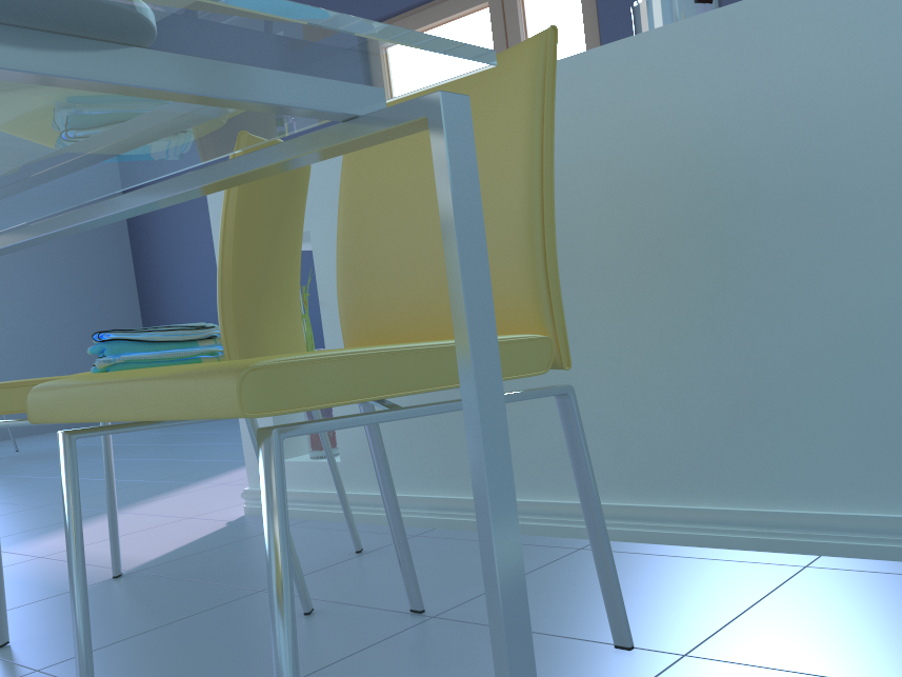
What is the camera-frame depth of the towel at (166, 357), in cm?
148.9
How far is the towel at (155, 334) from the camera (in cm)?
148.6
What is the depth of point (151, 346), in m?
1.48
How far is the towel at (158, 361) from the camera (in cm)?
149.5
